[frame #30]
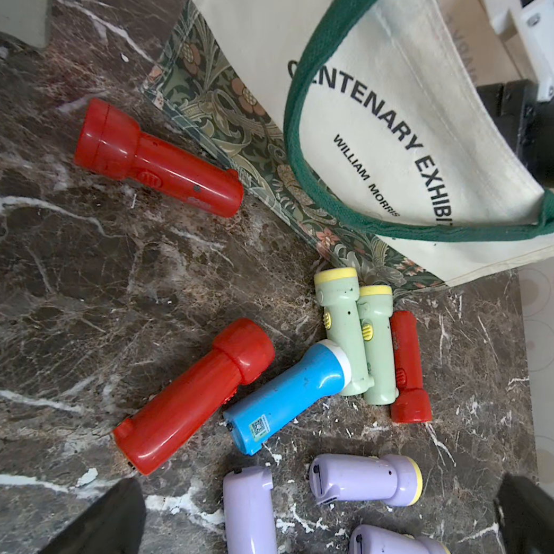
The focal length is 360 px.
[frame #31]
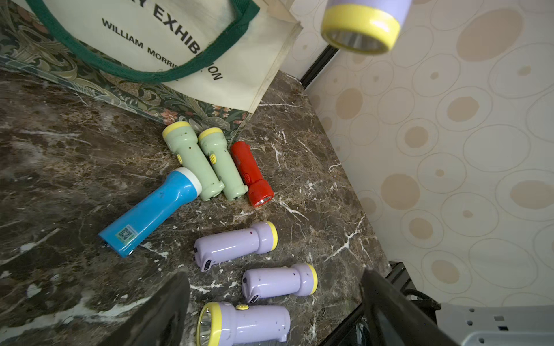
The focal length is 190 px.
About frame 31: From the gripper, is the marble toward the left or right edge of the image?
Left
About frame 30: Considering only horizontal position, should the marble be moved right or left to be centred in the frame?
Right
